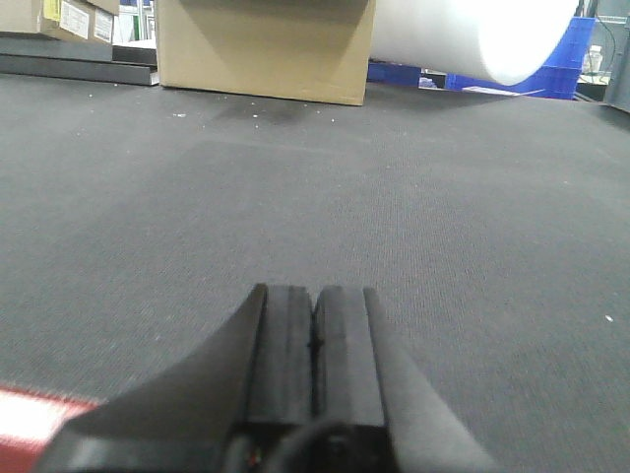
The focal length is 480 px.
Input: Q: distance between the spot at pixel 471,326 and the spot at pixel 145,122? (in inches)
Output: 24.9
Input: what is distance of the spot at pixel 350,371 to the camera
(in inches)
Output: 3.4
Input: Find the depth of the spot at pixel 94,279. (in inches)
Output: 14.2
Input: Determine whether the spot at pixel 165,159 or the spot at pixel 145,122 is closer to the camera.
Output: spot at pixel 165,159
Input: depth from camera for the spot at pixel 471,326
(in inches)
Output: 13.3
